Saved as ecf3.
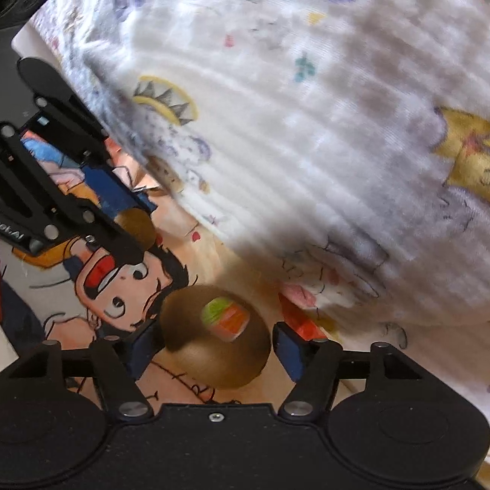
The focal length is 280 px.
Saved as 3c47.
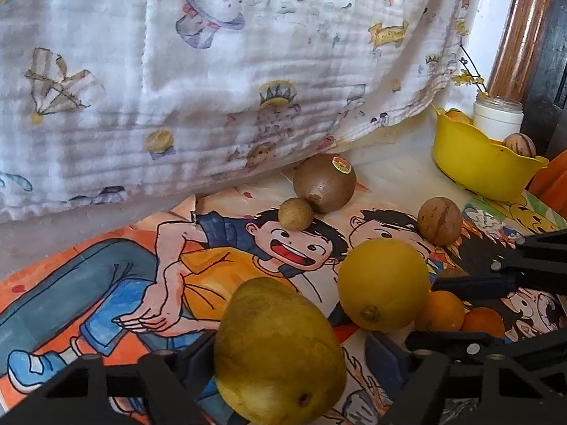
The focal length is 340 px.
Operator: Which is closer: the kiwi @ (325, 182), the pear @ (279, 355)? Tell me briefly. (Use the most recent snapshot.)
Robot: Going with the pear.
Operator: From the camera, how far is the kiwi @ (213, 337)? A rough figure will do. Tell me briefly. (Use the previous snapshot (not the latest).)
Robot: Close to 12 cm.
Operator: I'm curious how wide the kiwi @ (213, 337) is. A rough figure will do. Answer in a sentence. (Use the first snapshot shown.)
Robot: It's about 6 cm across.
